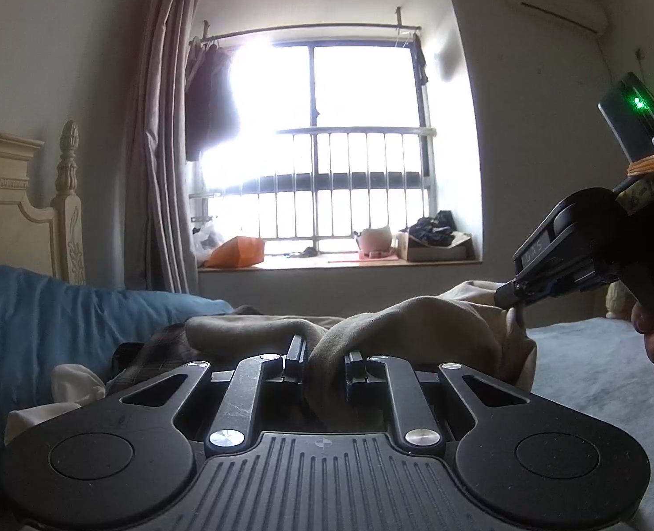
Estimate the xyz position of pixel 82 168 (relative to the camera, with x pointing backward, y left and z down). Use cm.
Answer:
(-110.6, 104.5, -41.7)

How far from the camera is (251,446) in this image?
0.202 ft

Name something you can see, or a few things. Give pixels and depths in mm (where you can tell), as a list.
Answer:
- beige garment [434, 324]
- cream headboard [19, 195]
- curtain [165, 151]: 1373 mm
- cluttered window sill [337, 262]
- blue pillow [36, 319]
- dark plaid garment [160, 354]

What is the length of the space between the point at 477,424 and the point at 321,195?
2238 mm

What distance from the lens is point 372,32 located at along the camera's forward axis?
1891mm

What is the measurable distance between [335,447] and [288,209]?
2254 millimetres

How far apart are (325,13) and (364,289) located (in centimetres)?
180.5

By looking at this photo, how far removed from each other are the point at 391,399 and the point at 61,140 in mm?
1447

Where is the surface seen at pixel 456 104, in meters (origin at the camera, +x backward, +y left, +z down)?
(-1.623, -0.726, -0.903)

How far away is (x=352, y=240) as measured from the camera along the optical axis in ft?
7.06

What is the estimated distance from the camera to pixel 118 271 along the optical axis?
136.7cm

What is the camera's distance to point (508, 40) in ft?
4.47

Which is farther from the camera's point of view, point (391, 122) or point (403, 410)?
point (391, 122)

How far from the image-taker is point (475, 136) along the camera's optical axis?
1.46 meters

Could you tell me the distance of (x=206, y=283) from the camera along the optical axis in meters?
1.59

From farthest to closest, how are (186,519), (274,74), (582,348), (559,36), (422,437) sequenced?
(274,74)
(559,36)
(582,348)
(422,437)
(186,519)

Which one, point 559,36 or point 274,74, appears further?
point 274,74

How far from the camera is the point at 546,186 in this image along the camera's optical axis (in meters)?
1.45
